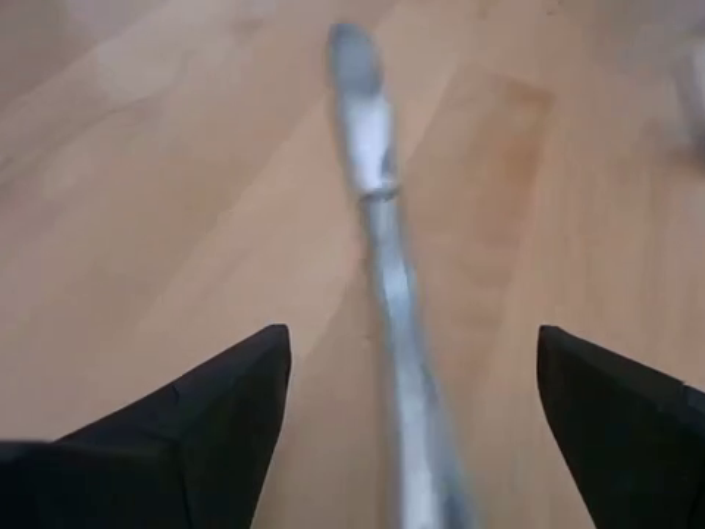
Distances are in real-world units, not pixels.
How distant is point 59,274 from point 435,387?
0.11 m

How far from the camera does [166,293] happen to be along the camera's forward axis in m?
0.14

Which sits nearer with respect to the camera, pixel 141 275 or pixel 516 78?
pixel 141 275

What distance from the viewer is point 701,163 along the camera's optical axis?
0.20m

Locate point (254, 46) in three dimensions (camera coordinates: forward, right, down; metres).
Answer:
(0.214, -0.043, -0.097)

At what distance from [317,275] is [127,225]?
60mm

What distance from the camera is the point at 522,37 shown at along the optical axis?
0.24m

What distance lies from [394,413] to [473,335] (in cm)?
3.4

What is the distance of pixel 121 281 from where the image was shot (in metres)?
0.14

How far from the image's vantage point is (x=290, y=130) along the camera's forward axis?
0.18 metres

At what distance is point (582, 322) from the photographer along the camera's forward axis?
142 millimetres

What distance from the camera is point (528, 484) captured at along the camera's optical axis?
113 millimetres

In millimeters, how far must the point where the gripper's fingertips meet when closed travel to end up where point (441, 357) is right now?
25

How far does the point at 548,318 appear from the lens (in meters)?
0.14

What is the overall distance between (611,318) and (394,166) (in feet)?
0.29

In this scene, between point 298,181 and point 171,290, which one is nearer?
point 171,290

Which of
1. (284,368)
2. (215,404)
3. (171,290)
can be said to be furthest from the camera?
(171,290)

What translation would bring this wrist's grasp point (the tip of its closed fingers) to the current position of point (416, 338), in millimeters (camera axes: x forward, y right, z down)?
(25, 3, 1)

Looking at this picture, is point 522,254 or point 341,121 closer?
point 522,254

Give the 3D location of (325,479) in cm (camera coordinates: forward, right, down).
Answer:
(11.0, -0.6, 5.0)

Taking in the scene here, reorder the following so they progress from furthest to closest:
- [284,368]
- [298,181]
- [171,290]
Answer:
[298,181] > [171,290] > [284,368]

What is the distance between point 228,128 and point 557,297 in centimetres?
13.0

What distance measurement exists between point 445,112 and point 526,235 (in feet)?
0.22

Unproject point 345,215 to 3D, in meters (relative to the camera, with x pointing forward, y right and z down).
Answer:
(0.159, -0.002, -0.016)

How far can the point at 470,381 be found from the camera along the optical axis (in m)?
0.13

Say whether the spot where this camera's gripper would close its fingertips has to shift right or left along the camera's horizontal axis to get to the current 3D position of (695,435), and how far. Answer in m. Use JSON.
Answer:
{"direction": "right", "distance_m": 0.030}

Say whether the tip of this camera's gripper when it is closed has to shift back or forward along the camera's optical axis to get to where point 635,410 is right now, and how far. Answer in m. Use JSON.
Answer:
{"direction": "back", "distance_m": 0.037}
